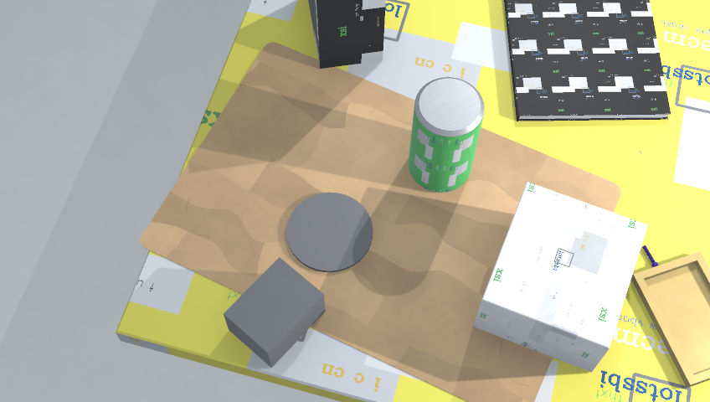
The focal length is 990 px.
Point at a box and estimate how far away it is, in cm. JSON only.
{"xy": [561, 277], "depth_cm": 90.1}
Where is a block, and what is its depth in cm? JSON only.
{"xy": [275, 311], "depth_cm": 91.5}
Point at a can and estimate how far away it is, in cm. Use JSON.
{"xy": [445, 133], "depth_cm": 91.6}
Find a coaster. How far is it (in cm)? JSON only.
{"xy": [329, 232], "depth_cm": 99.7}
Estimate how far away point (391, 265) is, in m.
0.986
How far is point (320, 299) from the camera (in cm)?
92.3
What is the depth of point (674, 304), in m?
0.966
